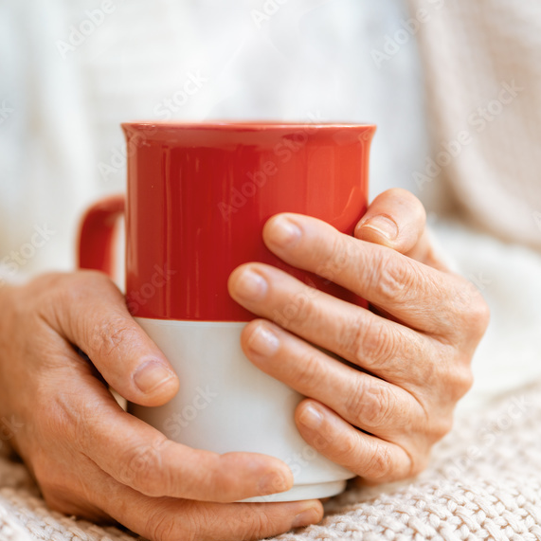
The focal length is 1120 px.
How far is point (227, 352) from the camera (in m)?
0.348
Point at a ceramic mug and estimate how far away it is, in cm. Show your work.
Pixel: (198, 258)
Edges: (224, 121), (246, 499)
Span in pixels = √((246 − 224)² + (499 − 121)²) = 379 px
Physical span ≈ 11.8 cm
Depth = focal length × physical span / span in pixels = 1120 × 11.8 / 379 = 34.9 cm
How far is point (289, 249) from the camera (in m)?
0.338
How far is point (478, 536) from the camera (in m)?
0.344
